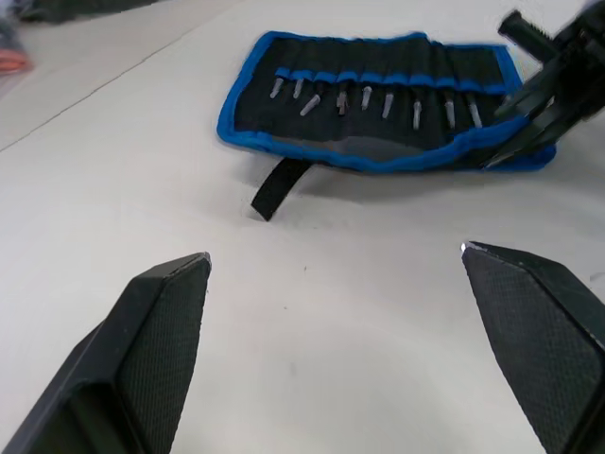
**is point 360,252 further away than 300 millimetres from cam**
Nope.

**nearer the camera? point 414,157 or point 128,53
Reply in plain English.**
Point 414,157.

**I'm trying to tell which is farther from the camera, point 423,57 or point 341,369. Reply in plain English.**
That's point 423,57.

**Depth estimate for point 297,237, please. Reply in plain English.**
Approximately 202 millimetres.

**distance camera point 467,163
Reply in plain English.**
Close to 226 millimetres.

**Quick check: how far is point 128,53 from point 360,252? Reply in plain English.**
Around 300 millimetres.

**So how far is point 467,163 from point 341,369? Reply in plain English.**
About 148 millimetres.

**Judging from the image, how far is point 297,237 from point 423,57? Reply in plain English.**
Roughly 208 millimetres.

